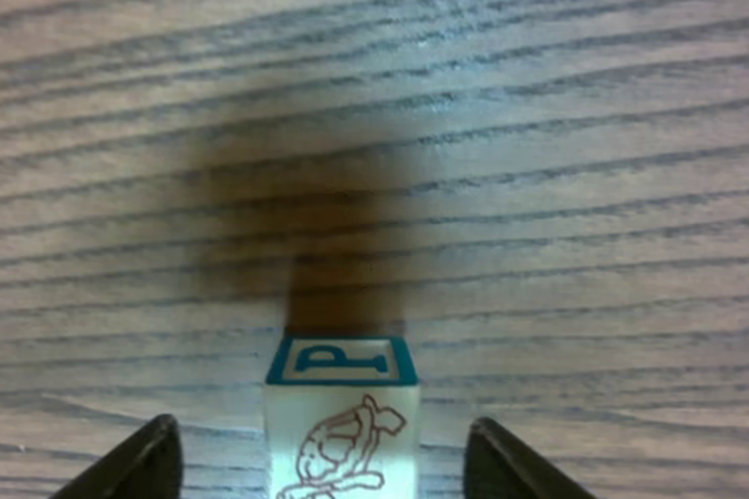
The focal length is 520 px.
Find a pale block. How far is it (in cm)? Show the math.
Location: (342, 385)
Opposite edges: (268, 433), (417, 433)
Span in pixels = 417 - 268 = 149 px
Physical span: about 2.8 cm
Depth = focal length * physical span / span in pixels = 520 * 2.8 / 149 = 9.8 cm
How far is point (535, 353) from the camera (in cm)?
12.4
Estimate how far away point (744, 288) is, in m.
0.119
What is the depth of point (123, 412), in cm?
13.2
